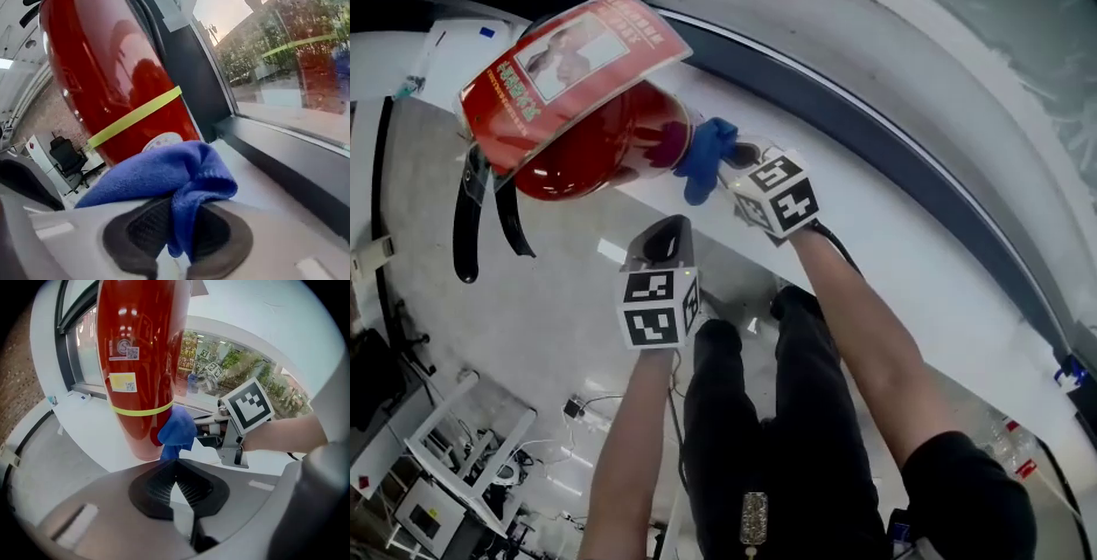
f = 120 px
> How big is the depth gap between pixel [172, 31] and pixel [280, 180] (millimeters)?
113 millimetres
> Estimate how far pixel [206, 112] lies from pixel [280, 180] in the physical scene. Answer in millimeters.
256 millimetres
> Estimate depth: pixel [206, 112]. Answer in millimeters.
340 millimetres
